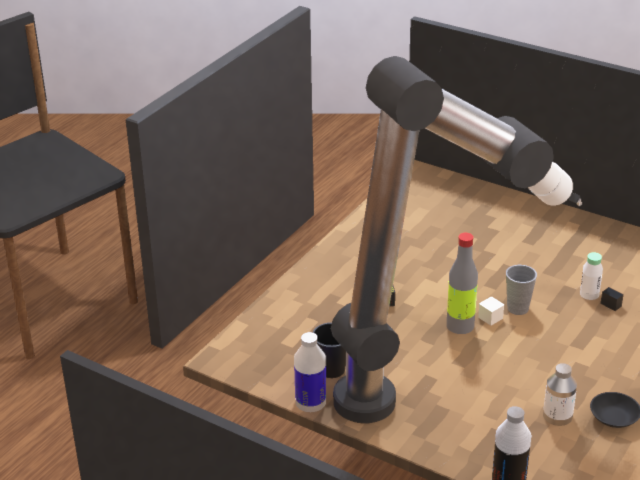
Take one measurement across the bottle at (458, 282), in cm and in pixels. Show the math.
Actual size ≈ 5.6 cm
Edges: (449, 282), (476, 284)
Apparent size = √((476 - 449)² + (284 - 282)²) = 27 px
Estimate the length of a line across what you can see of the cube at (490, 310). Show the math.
Actual size ≈ 5.9 cm
Edges: (489, 324), (492, 297)
Apparent size = √((492 - 489)² + (324 - 297)²) = 27 px
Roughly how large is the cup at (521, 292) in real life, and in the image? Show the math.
Actual size ≈ 10.6 cm
Edges: (521, 265), (521, 314)
Apparent size = 314 - 265 = 49 px
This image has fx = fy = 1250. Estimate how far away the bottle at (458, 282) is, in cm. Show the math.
Depth = focal length × actual size / apparent size = 1250 × 5.6 / 27 = 259.3 cm
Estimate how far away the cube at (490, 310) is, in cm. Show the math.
Depth = focal length × actual size / apparent size = 1250 × 5.9 / 27 = 273.1 cm
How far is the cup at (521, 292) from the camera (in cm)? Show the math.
Depth = focal length × actual size / apparent size = 1250 × 10.6 / 49 = 270.4 cm
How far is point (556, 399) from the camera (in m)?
2.387
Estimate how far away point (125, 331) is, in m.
3.787
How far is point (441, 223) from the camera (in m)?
3.010
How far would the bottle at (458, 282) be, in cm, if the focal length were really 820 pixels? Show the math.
Depth = focal length × actual size / apparent size = 820 × 5.6 / 27 = 170.1 cm
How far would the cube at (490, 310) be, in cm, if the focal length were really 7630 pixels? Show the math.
Depth = focal length × actual size / apparent size = 7630 × 5.9 / 27 = 1667.3 cm
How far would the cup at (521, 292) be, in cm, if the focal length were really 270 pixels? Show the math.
Depth = focal length × actual size / apparent size = 270 × 10.6 / 49 = 58.4 cm
